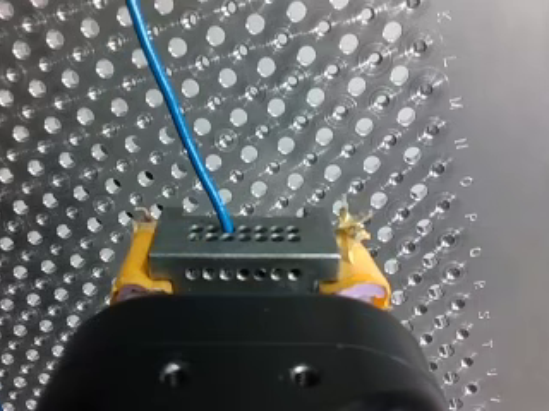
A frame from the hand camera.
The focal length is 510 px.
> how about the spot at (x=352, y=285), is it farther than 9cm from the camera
Yep
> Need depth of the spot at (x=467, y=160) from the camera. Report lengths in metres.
It's 0.260m away.
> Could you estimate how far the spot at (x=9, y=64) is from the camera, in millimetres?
Looks like 262mm.
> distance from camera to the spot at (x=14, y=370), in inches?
Around 13.6in.
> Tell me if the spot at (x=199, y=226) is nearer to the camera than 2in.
Nope
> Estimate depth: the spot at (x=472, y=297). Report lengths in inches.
It's about 11.4in away.
